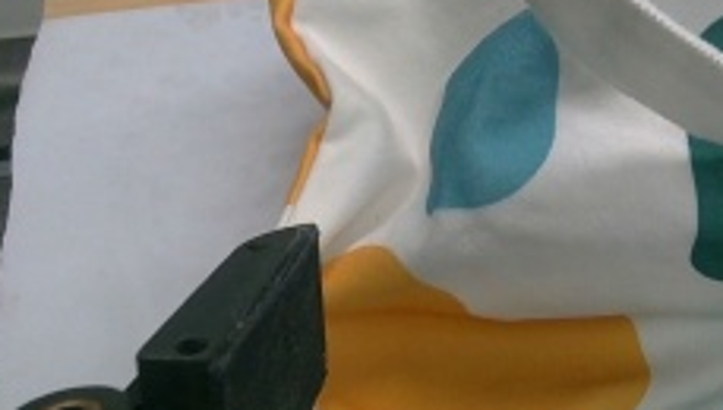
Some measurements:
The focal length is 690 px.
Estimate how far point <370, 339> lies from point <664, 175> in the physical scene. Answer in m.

It's about 0.10 meters.

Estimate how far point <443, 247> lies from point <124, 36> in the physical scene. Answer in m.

It's about 0.28 meters.

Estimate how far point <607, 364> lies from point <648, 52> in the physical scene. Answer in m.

It's about 0.11 meters.

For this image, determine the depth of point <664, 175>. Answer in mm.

Its depth is about 159 millimeters.

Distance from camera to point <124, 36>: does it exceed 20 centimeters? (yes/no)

yes

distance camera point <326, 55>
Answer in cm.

Close to 25 centimeters.

